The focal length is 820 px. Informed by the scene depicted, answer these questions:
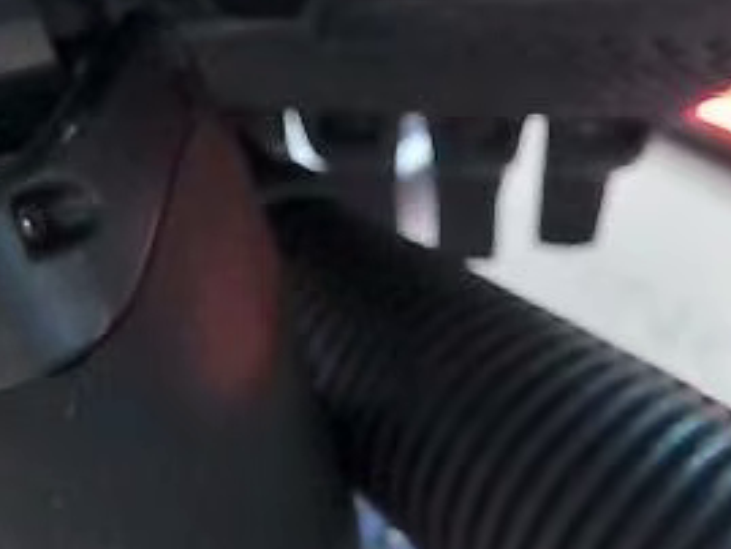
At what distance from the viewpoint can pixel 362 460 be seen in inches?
3.15

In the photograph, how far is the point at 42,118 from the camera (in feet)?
0.203

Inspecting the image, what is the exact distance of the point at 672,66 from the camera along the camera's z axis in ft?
0.225

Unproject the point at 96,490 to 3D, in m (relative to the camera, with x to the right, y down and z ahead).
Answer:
(-0.021, 0.017, 0.064)

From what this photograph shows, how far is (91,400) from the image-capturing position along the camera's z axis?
6.3cm

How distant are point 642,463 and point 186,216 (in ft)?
0.137

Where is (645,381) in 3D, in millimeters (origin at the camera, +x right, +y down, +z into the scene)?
(25, 10, 71)

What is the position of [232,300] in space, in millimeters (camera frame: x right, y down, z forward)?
(-12, 2, 72)

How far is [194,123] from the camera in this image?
69 millimetres

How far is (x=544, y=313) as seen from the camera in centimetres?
8.1

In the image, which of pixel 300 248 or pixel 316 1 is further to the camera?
pixel 300 248

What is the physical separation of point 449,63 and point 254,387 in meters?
0.032

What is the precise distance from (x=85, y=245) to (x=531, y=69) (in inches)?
1.46

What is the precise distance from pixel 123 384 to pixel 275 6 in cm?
3.0

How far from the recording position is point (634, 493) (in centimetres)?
6.3

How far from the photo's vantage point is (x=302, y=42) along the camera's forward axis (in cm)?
6.5

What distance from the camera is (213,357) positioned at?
7.0 centimetres

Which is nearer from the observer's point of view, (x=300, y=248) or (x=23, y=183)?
(x=23, y=183)
